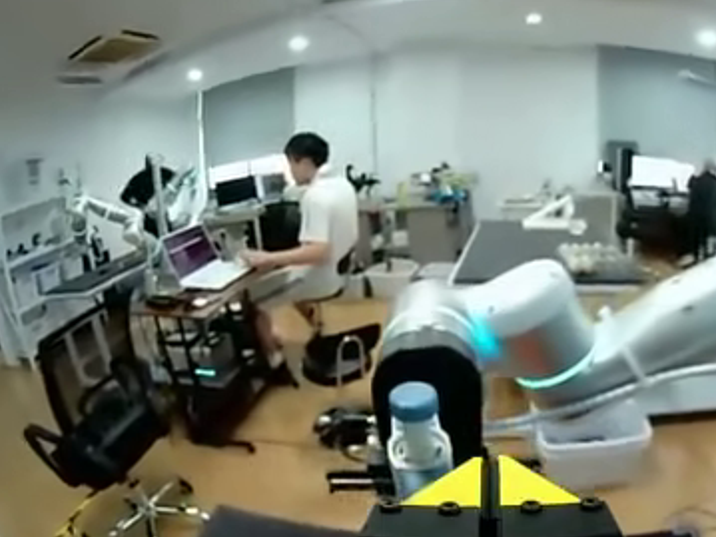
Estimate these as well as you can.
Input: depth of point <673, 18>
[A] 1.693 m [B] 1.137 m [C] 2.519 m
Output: [C]
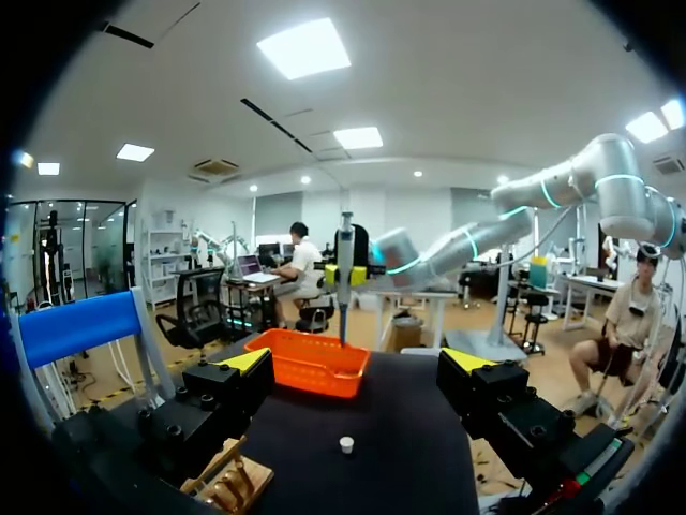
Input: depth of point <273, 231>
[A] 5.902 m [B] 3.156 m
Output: [A]
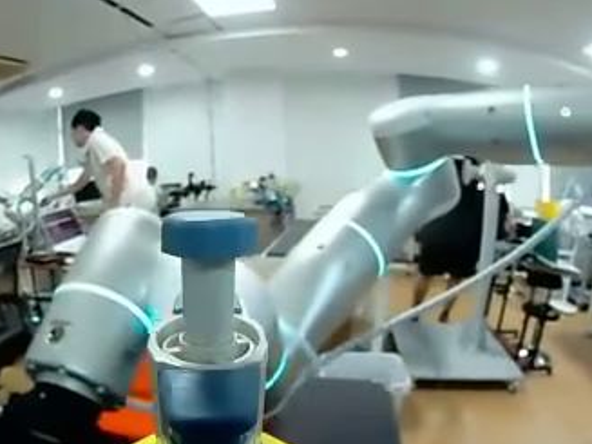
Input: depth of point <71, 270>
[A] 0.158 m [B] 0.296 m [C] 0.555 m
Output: [B]
